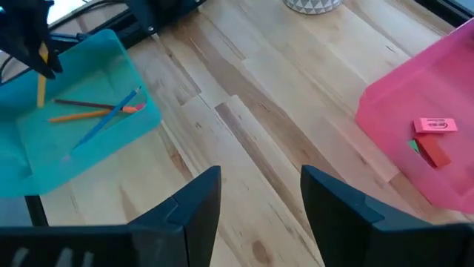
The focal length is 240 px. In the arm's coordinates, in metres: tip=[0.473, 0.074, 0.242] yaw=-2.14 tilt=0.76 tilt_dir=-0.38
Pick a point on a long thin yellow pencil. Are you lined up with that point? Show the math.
Long thin yellow pencil: at (43, 49)
Going straight down, the gripper lands at: (280, 213)
Gap right in the picture ≈ -0.243 m
Gap up in the picture ≈ 0.161 m
Picture right, in the arm's axes = (cos(yaw), sin(yaw)) = (cos(-2.14), sin(-2.14)) = (-0.539, -0.842)
Picture up, in the arm's axes = (-sin(yaw), cos(yaw)) = (0.842, -0.539)
Move = gap right × picture right + gap up × picture up = -0.243 × (-0.539, -0.842) + 0.161 × (0.842, -0.539) = (0.267, 0.118) m
Target = tip + move = (0.473, 0.074) + (0.267, 0.118) = (0.740, 0.192) m
Distance to move = √(0.267² + 0.118²) = 0.292 m
Lined up (within 0.02 m)? 0.292 ≥ 0.02, so no
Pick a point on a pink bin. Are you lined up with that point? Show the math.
Pink bin: at (425, 90)
Going straight down, the gripper lands at: (280, 213)
Gap right in the picture ≈ 0.235 m
Gap up in the picture ≈ 0.180 m
Picture right, in the arm's axes = (cos(yaw), sin(yaw)) = (cos(-2.14), sin(-2.14)) = (-0.539, -0.842)
Picture up, in the arm's axes = (-sin(yaw), cos(yaw)) = (0.842, -0.539)
Move = gap right × picture right + gap up × picture up = 0.235 × (-0.539, -0.842) + 0.180 × (0.842, -0.539) = (0.025, -0.295) m
Target = tip + move = (0.473, 0.074) + (0.025, -0.295) = (0.498, -0.221) m
Distance to move = √(0.025² + (-0.295)²) = 0.296 m
Lined up (within 0.02 m)? 0.296 ≥ 0.02, so no
